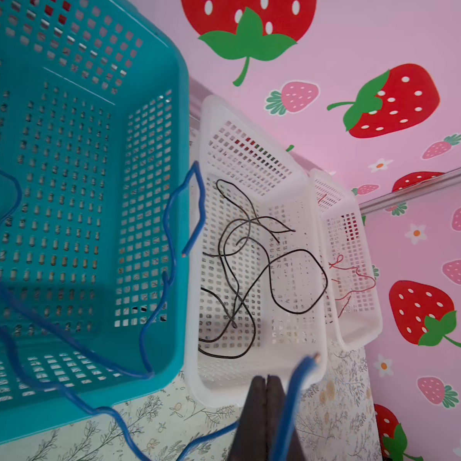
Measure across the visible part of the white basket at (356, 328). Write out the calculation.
Actual size: about 36.1 cm
Edge pixels: (339, 185), (356, 348)
Apparent size = sqrt((356 - 339)^2 + (348 - 185)^2) = 164 px
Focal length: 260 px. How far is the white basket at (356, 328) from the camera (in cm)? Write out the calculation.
Depth = focal length * actual size / apparent size = 260 * 36.1 / 164 = 57.2 cm
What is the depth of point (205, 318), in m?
0.37
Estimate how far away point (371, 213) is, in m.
0.91
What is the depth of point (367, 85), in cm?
45.4
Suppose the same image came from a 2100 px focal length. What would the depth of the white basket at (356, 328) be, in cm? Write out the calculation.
Depth = focal length * actual size / apparent size = 2100 * 36.1 / 164 = 462.3 cm
